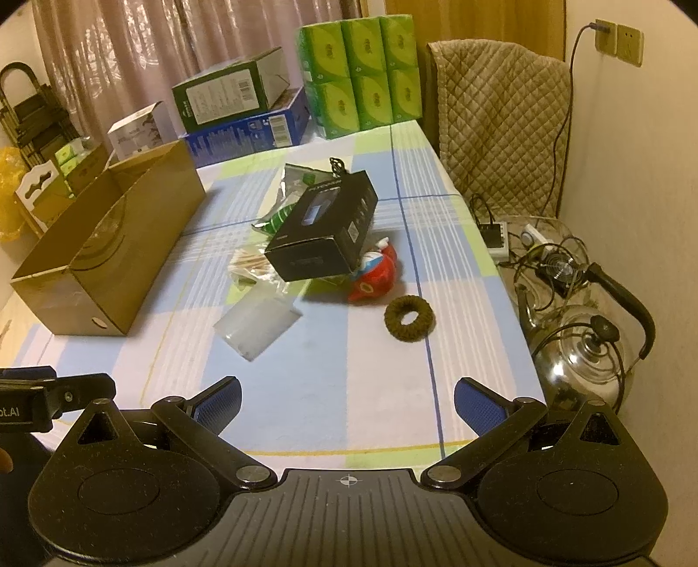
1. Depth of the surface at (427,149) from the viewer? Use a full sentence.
Measured from the camera, the surface at (427,149) is 0.563 m away.
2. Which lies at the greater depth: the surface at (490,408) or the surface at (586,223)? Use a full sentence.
In this photo, of the surface at (490,408) and the surface at (586,223), the more distant one is the surface at (586,223).
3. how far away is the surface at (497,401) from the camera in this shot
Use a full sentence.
The photo places the surface at (497,401) at a depth of 0.093 m.
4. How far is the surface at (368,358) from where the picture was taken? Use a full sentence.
From the lens, the surface at (368,358) is about 0.294 m away.
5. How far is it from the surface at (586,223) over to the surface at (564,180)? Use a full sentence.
A straight line from the surface at (586,223) to the surface at (564,180) would be 0.159 m long.
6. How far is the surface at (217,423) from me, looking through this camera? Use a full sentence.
The surface at (217,423) is at a depth of 0.098 m.
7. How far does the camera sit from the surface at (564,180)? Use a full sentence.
Relative to the camera, the surface at (564,180) sits at a depth of 0.782 m.
